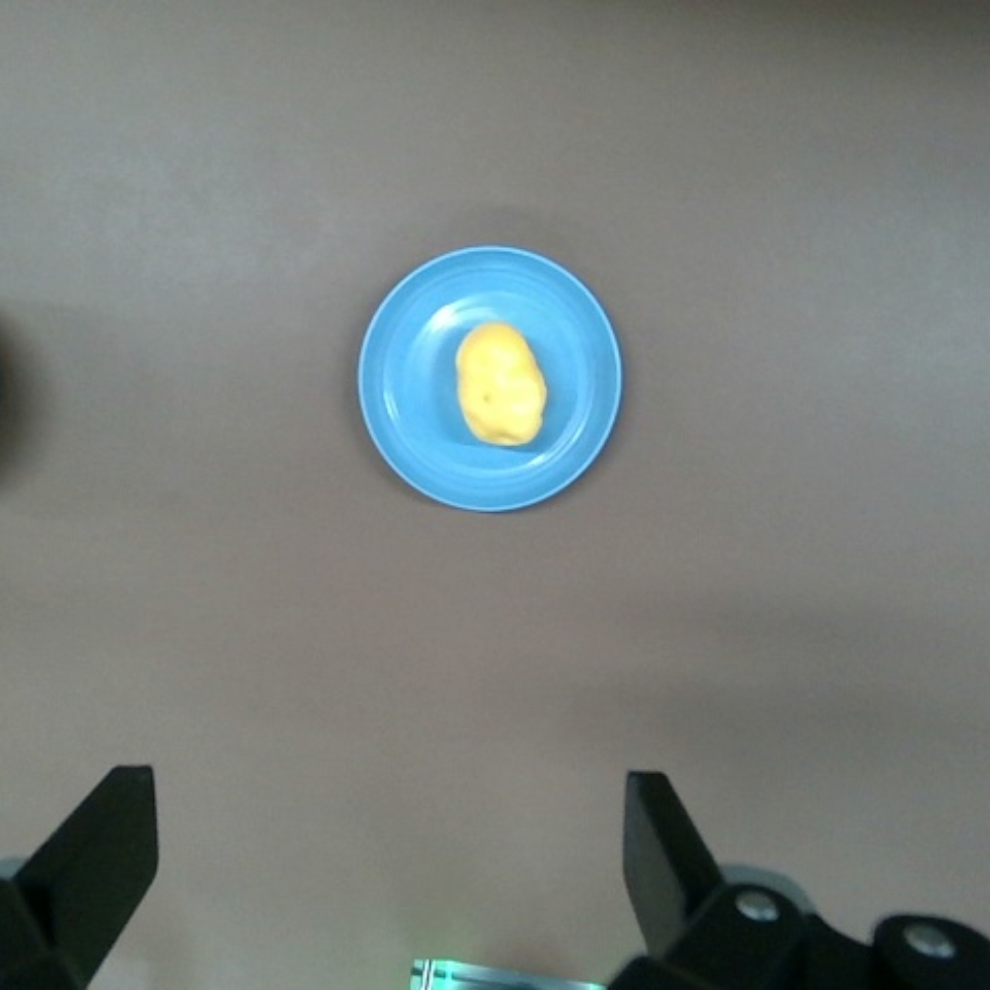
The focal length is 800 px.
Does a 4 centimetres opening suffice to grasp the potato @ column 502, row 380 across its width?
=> No
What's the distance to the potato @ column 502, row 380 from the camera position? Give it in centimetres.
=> 56.8 centimetres
